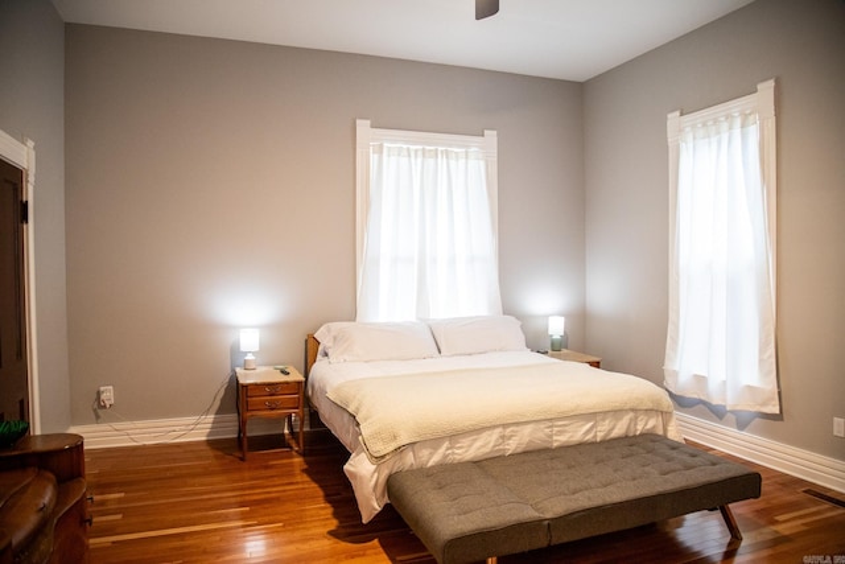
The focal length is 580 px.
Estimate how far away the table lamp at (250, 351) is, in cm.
413.7
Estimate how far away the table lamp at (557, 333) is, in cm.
494.5
